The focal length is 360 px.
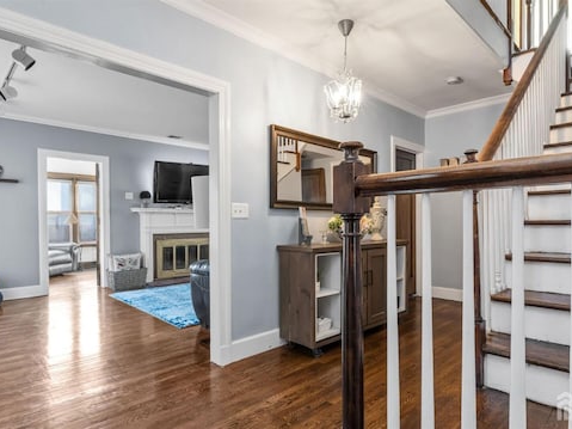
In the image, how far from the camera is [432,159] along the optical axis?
485 cm

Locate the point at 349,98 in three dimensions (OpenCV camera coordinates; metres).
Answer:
(0.47, -0.86, 2.67)

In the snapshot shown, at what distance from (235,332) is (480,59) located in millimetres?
3243

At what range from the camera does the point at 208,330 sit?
136 inches

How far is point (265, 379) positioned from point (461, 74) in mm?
3411

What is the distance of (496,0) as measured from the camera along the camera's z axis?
10.9ft

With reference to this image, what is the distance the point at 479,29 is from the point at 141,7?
2579 mm

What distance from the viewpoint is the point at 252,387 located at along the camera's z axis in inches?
89.9

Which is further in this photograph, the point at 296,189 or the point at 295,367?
the point at 296,189

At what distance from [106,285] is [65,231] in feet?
10.1

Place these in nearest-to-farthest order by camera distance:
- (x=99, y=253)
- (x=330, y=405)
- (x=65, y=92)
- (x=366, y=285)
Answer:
(x=330, y=405)
(x=366, y=285)
(x=65, y=92)
(x=99, y=253)

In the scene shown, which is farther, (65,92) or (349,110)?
(65,92)

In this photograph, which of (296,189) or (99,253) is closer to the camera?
(296,189)

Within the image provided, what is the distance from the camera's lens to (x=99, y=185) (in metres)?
5.87

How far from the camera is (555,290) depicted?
6.48ft

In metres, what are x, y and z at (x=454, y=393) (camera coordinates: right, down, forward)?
(1.00, 1.06, 2.10)

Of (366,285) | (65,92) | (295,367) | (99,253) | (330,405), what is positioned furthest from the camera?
(99,253)

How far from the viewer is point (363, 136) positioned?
4.02m

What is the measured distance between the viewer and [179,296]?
501cm

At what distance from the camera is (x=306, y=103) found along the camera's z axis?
131 inches

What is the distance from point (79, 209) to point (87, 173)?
818 mm

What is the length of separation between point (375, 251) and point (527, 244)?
1.27 metres

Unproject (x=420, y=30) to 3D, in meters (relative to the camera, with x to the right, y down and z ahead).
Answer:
(1.06, -1.44, 2.78)
